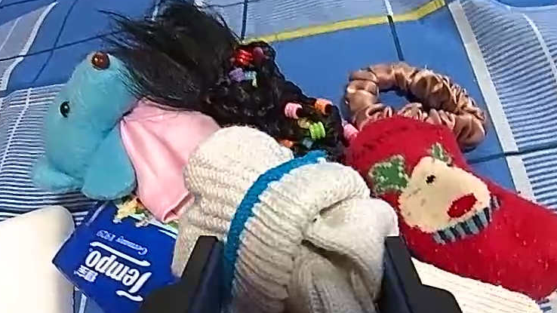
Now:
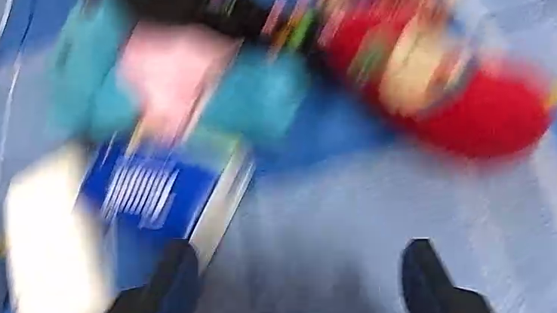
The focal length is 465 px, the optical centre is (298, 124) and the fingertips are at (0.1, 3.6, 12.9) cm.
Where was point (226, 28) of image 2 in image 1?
[235, 116]
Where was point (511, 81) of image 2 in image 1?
[535, 213]
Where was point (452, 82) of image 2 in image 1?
[474, 210]
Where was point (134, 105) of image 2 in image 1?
[127, 178]
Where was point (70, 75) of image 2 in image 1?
[68, 131]
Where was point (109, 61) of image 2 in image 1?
[107, 127]
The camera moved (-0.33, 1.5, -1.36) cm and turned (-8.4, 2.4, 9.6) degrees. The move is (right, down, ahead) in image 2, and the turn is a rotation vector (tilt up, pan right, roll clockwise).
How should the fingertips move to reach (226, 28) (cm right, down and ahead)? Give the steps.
Same point in image 1: (235, 116)
Lens distortion: too large to triangulate
Depth ≈ 22.3 cm
Right of the camera = (x - centre x) × depth / focal length = (226 - 298) × 22.3 / 465 = -3.5 cm
Down from the camera = (y - centre y) × depth / focal length = (28 - 124) × 22.3 / 465 = -4.6 cm
From the fingertips = (right, down, depth) - fingertips = (-3.5, -4.6, 22.3) - (0.1, 3.6, 12.9) = (-3.6, -8.2, 9.4) cm
Between the fingers? no
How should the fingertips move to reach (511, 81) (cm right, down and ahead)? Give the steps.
Same point in image 1: (535, 213)
Lens distortion: too large to triangulate
Depth ≈ 17.3 cm
Right of the camera ≈ 8.6 cm
Down from the camera ≈ -1.8 cm
From the fingertips = (right, down, depth) - fingertips = (8.6, -1.8, 17.3) - (0.1, 3.6, 12.9) = (8.5, -5.4, 4.4) cm
Between the fingers? no
